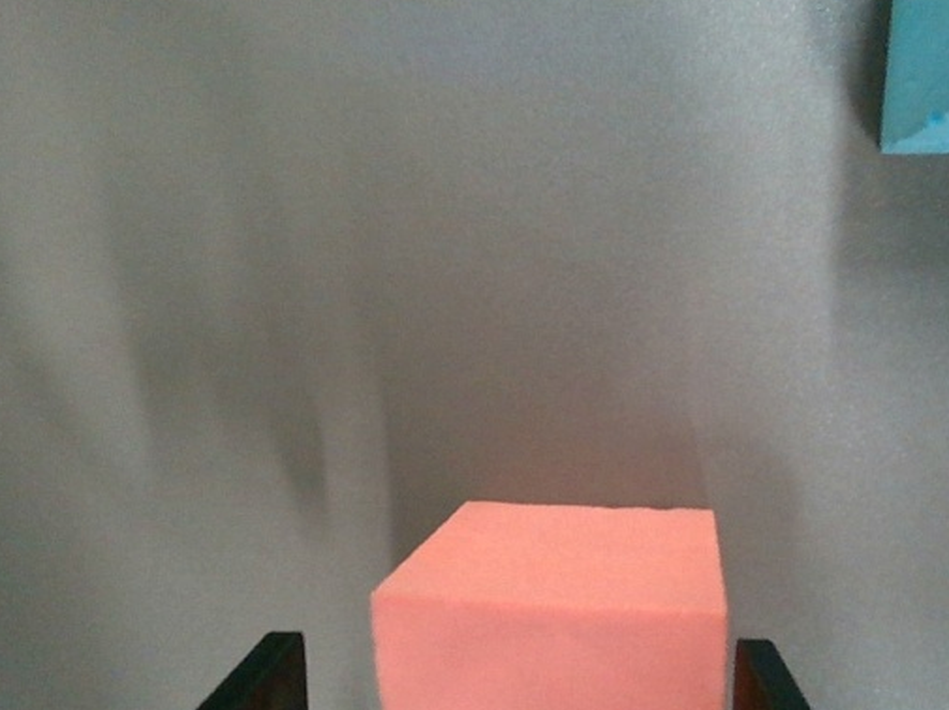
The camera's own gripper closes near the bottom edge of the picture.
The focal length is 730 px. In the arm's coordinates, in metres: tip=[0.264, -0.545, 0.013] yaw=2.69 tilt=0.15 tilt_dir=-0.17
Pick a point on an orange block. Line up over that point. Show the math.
Orange block: pixel (553, 665)
Going straight down, the gripper lands at: (522, 675)
Gap right in the image ≈ 0.014 m
Gap up in the image ≈ 0.022 m
Image right, in the arm's axes = (cos(yaw), sin(yaw)) = (cos(2.69), sin(2.69)) = (-0.900, 0.436)
Image up, in the arm's axes = (-sin(yaw), cos(yaw)) = (-0.436, -0.900)
Move = gap right × image right + gap up × image up = 0.014 × (-0.900, 0.436) + 0.022 × (-0.436, -0.900) = (-0.022, -0.014) m
Goal = tip + move = (0.264, -0.545) + (-0.022, -0.014) = (0.242, -0.559) m
Distance to move = √((-0.022)² + (-0.014)²) = 0.026 m
Lined up before moving (within 0.02 m)? 0.026 ≥ 0.02, so no
